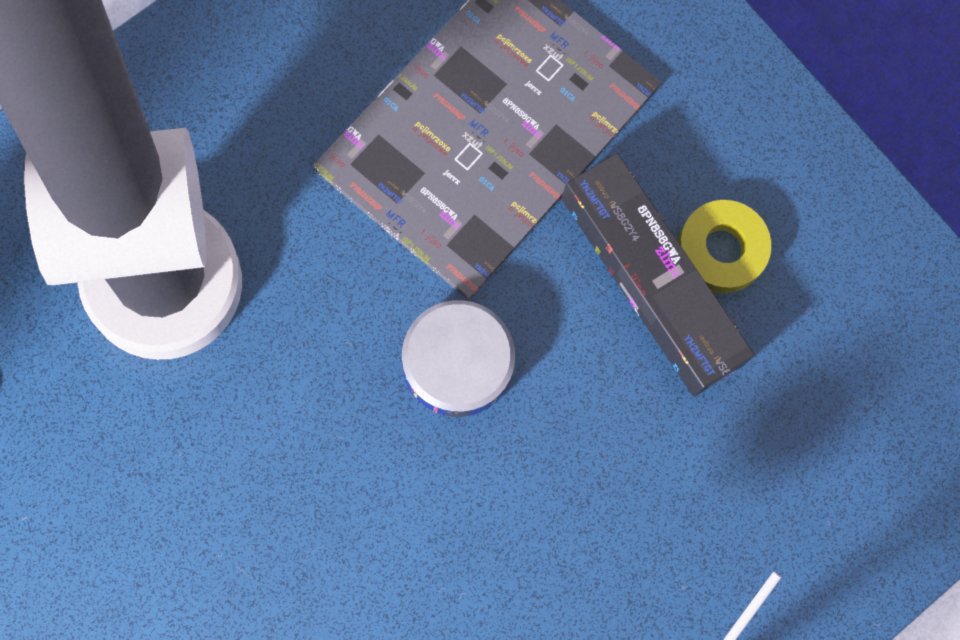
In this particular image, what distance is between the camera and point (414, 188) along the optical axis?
48.02 inches

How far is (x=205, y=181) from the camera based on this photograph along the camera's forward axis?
48.15 inches

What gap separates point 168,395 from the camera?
118.3cm

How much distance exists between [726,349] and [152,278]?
42.5 cm

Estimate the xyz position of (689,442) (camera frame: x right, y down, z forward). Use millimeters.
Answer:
(160, 94, 1194)

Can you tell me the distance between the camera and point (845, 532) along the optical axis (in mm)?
1184

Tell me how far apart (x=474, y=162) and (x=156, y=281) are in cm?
28.5

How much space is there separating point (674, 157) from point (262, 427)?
15.32 inches

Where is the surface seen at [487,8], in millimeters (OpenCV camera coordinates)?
(6, -251, 1258)

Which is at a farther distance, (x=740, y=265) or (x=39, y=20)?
(x=740, y=265)

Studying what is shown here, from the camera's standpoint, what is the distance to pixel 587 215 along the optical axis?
119.0 centimetres

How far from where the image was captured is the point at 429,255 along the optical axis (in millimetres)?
1208

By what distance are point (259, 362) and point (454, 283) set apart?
6.34 inches

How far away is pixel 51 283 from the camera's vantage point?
0.995m

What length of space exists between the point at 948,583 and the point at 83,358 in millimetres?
677

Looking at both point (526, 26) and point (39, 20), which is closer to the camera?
point (39, 20)

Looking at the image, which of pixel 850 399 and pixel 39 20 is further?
pixel 850 399

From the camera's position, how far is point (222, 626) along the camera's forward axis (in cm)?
114.6

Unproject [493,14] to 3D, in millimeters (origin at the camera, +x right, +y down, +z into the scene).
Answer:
(11, -246, 1257)

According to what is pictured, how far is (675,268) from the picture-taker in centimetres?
118.2

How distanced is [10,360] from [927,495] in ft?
2.317
